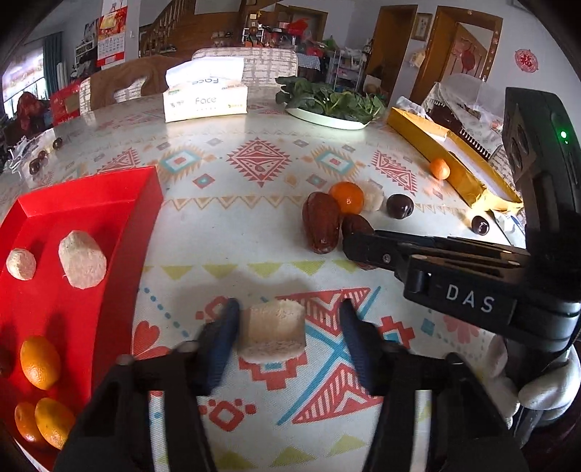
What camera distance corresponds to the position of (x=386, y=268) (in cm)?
12.1

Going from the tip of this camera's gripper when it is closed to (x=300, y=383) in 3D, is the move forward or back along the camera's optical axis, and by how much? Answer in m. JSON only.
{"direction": "back", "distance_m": 0.024}

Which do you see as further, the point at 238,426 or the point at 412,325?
the point at 412,325

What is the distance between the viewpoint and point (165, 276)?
0.440 feet

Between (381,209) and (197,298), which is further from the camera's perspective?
(381,209)

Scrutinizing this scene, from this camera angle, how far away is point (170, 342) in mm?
108

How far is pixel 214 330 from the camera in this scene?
8.6cm

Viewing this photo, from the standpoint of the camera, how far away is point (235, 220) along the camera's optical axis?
0.174m

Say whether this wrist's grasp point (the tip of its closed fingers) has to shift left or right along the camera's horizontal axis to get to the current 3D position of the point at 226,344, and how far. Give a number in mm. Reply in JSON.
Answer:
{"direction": "left", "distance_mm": 27}

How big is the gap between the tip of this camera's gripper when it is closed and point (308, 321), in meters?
0.017

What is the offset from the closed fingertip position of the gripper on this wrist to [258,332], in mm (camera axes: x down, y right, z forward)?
(4, -14, -36)

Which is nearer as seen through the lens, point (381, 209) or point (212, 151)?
point (381, 209)

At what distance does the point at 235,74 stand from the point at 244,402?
427 millimetres

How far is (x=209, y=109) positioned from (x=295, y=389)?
381 millimetres

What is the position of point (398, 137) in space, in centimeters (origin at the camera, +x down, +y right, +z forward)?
(-22.7, 22.9, 39.1)

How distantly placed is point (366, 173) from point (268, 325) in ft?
0.748

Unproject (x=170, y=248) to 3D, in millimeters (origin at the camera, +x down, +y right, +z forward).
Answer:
(3, -88, 149)

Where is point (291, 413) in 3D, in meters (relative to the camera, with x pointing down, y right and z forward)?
(0.090, 0.001, 0.095)

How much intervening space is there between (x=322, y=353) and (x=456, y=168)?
35.0 centimetres

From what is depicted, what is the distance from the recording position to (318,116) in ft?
1.047

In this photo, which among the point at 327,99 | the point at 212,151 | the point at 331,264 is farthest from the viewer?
the point at 327,99

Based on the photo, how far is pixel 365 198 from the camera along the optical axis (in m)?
0.193

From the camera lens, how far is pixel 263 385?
103 millimetres

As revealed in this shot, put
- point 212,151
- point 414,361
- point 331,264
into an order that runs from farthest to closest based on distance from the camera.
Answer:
point 212,151
point 331,264
point 414,361

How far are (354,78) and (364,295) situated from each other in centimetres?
414.9

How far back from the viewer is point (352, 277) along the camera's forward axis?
15.5 centimetres

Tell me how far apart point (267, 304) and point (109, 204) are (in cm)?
18.7
